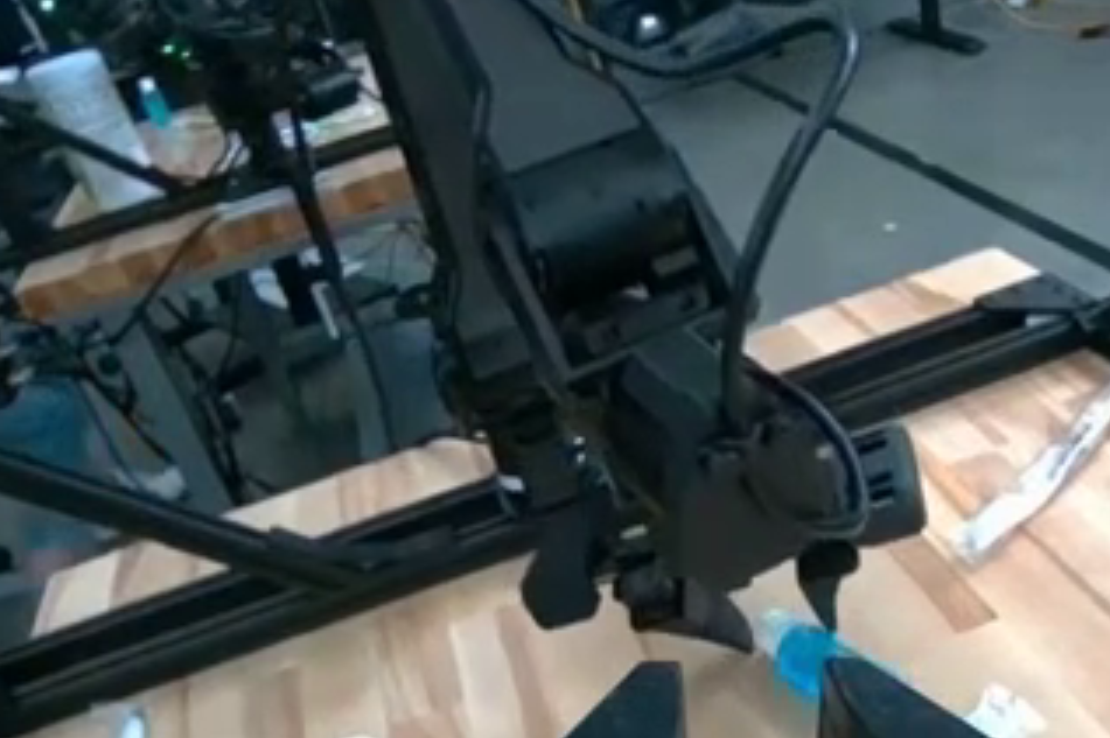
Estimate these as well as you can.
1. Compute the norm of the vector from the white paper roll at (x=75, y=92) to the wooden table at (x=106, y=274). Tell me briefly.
Approximately 13.0 in.
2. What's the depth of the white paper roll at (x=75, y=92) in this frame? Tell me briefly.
Estimated at 64.3 in.
